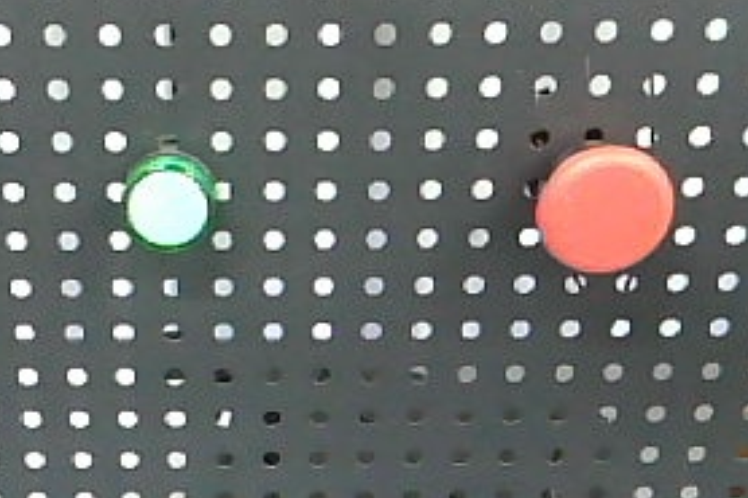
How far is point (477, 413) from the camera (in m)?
0.433
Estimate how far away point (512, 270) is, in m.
0.411
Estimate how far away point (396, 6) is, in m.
0.375
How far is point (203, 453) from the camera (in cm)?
44.1
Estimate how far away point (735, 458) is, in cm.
44.7
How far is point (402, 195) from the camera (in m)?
0.400
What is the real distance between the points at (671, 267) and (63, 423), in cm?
20.0
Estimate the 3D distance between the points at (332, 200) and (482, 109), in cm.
5.2
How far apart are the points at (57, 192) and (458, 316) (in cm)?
13.0
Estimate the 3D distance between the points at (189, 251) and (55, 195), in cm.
4.5
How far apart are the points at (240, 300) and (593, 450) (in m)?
0.129
